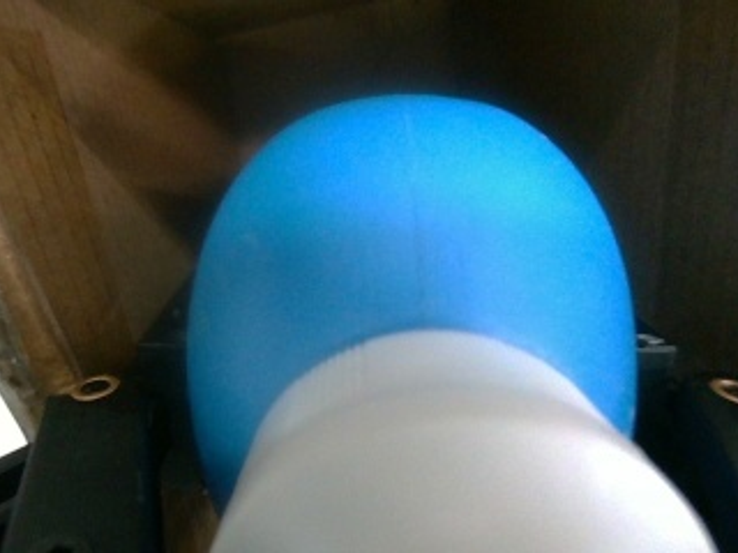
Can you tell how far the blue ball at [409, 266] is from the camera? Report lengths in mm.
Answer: 75 mm.
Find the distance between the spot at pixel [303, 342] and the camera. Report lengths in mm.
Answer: 75 mm.
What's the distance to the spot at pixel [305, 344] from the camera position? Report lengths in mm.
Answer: 75 mm.
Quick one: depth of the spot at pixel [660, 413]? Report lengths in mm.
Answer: 90 mm.
